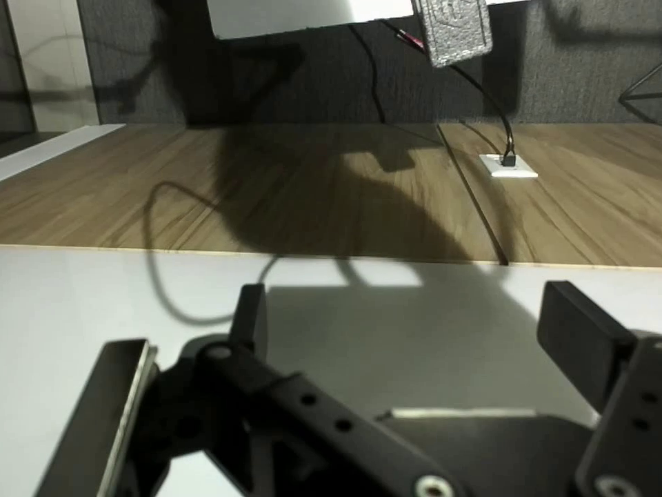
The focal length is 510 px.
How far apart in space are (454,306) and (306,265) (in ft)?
0.649

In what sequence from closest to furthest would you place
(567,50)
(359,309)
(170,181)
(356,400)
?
1. (356,400)
2. (359,309)
3. (170,181)
4. (567,50)

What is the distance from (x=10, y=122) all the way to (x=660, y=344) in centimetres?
185.2

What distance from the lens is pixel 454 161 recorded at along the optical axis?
3.597 feet

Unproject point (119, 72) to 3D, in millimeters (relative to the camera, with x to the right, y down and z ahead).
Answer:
(-636, -530, 1501)

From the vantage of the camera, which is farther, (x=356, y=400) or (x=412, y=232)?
(x=412, y=232)

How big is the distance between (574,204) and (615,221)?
0.271 ft

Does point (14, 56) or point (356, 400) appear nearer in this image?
point (356, 400)

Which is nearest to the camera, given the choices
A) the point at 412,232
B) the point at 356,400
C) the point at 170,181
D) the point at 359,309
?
the point at 356,400

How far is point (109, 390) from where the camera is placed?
96 millimetres

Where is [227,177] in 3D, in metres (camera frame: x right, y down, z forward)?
(-0.213, -0.146, 1.027)

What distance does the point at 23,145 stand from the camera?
1.403m

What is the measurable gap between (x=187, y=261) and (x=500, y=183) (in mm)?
595

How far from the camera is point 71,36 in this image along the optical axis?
1.441 m

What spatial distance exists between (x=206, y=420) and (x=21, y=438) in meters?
0.368

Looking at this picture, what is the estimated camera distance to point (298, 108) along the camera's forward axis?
148.6 cm

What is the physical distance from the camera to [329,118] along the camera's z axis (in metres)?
1.488

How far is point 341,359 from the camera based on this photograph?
49.4cm

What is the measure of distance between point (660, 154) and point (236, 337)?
126.4 cm

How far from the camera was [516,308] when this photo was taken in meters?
0.572

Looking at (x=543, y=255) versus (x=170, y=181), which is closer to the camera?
(x=543, y=255)

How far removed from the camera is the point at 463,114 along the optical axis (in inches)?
56.75

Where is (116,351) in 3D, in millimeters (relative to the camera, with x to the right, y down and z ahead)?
(-46, 22, 108)
